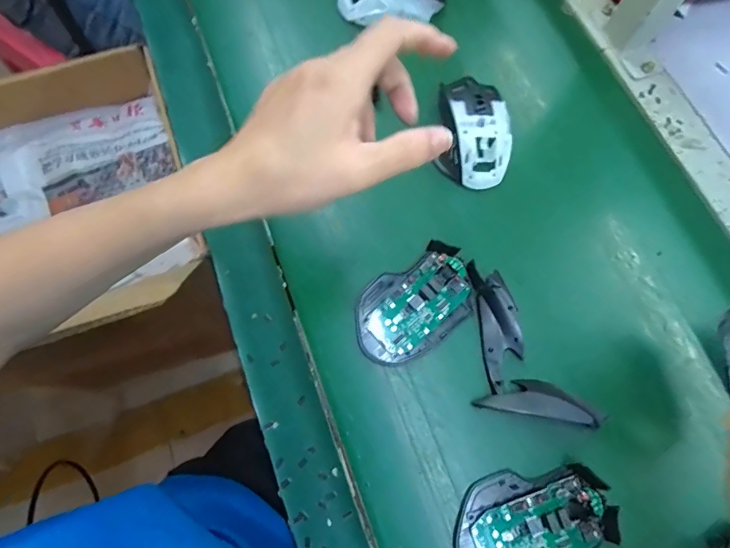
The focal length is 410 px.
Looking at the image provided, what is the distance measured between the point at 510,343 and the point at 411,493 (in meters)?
0.141

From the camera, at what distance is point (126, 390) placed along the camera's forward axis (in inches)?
42.26

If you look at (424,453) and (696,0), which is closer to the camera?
(424,453)

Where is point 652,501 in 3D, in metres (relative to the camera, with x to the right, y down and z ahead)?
(0.246, 0.194, 0.354)

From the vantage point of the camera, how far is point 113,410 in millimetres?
1053

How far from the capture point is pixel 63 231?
23.0cm

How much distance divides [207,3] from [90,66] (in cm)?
25.8

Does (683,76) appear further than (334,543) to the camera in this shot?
Yes

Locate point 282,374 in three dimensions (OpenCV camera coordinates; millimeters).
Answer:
(-67, 82, 336)

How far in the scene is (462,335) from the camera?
0.345 m

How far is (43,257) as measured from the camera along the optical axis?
229 mm

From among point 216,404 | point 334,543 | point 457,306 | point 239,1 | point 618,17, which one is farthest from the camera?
point 216,404

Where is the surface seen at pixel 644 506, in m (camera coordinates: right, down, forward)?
(0.242, 0.201, 0.357)

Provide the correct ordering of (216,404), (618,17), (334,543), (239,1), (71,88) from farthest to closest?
(216,404), (71,88), (239,1), (618,17), (334,543)

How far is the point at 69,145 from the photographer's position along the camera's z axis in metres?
0.653

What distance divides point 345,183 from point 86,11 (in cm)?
77.9

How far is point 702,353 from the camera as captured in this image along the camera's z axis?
1.138ft

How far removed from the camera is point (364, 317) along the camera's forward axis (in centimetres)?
34.8

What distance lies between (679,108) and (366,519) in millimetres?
499

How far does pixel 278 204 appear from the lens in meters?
0.210

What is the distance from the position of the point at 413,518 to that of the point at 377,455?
0.169 ft

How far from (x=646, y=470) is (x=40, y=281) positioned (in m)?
0.479

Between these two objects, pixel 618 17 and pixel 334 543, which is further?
pixel 618 17
